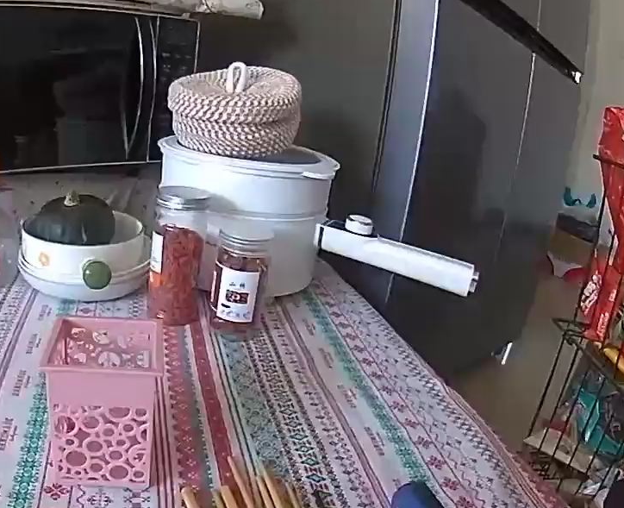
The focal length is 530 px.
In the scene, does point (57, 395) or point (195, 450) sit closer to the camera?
point (57, 395)

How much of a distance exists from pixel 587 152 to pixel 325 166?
98.11 inches

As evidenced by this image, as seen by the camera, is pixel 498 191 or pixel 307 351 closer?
pixel 307 351

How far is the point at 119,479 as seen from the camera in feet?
1.050

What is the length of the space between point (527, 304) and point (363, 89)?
898mm

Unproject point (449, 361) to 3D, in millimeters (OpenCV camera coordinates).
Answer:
(307, 221, 1122)

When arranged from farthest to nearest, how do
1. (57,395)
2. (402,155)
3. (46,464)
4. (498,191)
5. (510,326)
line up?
(510,326)
(498,191)
(402,155)
(46,464)
(57,395)

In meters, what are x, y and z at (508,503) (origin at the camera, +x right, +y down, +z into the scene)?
(0.171, 0.189, 0.380)

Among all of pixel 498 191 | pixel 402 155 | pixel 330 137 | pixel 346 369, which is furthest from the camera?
pixel 498 191

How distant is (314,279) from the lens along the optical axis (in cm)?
78.5

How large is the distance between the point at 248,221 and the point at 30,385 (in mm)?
304

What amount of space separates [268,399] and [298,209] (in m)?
0.248

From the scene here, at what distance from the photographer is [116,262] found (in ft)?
1.844

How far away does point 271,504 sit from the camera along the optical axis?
338mm

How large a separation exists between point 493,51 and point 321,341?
2.007ft

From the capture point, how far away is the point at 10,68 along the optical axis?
1.966 feet

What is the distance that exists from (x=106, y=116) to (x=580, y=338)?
0.689m

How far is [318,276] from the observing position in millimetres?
795

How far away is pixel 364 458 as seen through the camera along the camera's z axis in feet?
1.371

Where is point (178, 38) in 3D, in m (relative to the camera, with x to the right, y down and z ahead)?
(-0.187, -0.342, 0.766)

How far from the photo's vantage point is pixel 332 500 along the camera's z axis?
0.360 meters

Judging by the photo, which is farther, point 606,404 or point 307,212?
point 307,212

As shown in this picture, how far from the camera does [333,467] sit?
39.7 cm
